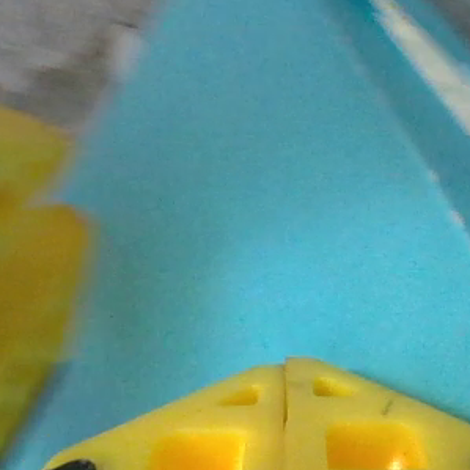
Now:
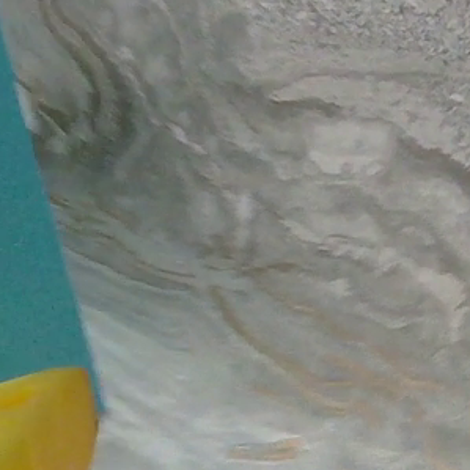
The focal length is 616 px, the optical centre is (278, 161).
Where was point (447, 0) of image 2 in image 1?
out of view
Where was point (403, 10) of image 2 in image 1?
out of view
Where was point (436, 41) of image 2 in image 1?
out of view
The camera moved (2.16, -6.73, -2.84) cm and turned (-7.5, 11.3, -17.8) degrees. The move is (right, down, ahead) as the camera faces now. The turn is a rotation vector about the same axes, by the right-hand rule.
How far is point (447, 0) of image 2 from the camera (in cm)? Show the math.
In image 1: out of view, so can't triangulate
Depth ≈ 15.0 cm
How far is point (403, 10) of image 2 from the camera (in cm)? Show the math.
In image 1: out of view, so can't triangulate
Depth ≈ 15.6 cm
